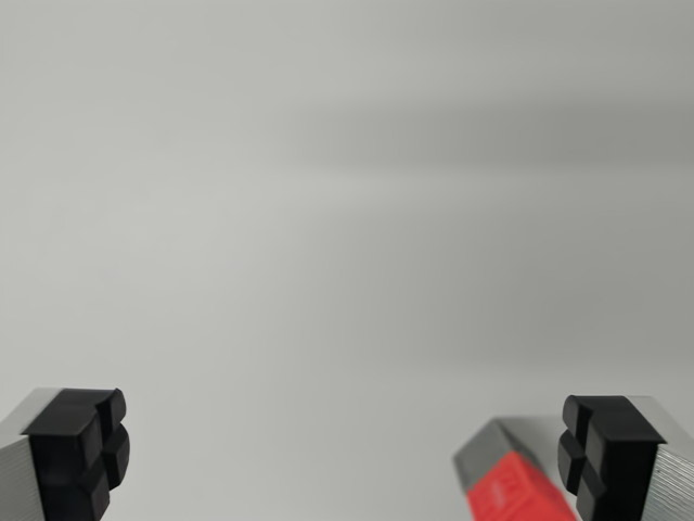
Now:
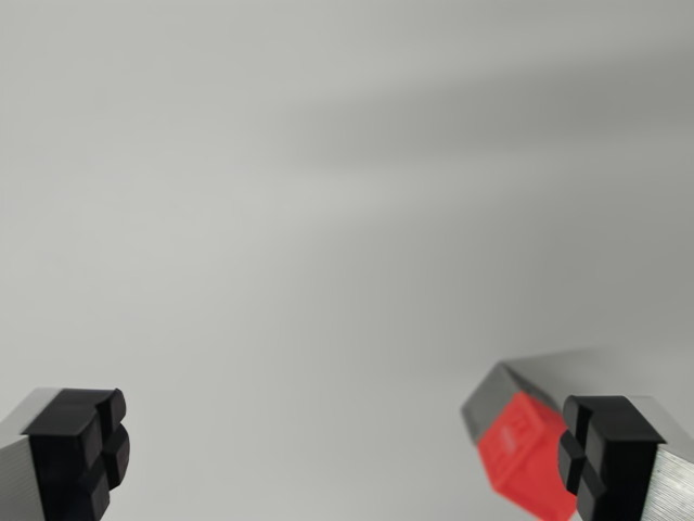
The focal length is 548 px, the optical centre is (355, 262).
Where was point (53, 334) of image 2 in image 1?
[86, 346]
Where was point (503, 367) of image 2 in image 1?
[496, 423]
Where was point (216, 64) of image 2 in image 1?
[274, 123]
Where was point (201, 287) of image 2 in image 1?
[230, 318]
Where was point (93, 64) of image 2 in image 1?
[163, 108]
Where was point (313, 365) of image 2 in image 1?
[323, 401]
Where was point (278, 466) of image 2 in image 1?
[277, 491]
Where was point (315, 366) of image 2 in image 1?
[324, 402]
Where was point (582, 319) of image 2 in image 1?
[572, 388]
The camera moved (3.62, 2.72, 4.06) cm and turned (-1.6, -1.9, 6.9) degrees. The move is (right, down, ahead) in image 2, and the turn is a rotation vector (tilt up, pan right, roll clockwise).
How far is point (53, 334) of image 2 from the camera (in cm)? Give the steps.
Same point in image 1: (86, 346)
Lens distortion: small
Without the rotation = (86, 346) rotated by (1.6, 1.9, -6.9) degrees = (120, 359)
Shift in x = 120 − 53 = 67 px
Pixels from centre = 120 − 355 = -235 px
Depth = (focal length × move right − pixels from centre × move ahead) ÷ shift = (548 × 3.62 − (-235) × 4.06) ÷ 67 = (1983.76 − (-954.1)) ÷ 67 = 2937.86 ÷ 67 = 43.8 cm
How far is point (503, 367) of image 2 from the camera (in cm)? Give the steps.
Same point in image 1: (496, 423)
Lens distortion: small
Without the rotation = (496, 423) rotated by (1.6, 1.9, -6.9) degrees = (532, 389)
Shift in x = 532 − 503 = 29 px
Pixels from centre = 532 − 355 = 177 px
Depth = (focal length × move right − pixels from centre × move ahead) ÷ shift = (548 × 3.62 − 177 × 4.06) ÷ 29 = (1983.76 − 718.62) ÷ 29 = 1265.14 ÷ 29 = 43.6 cm
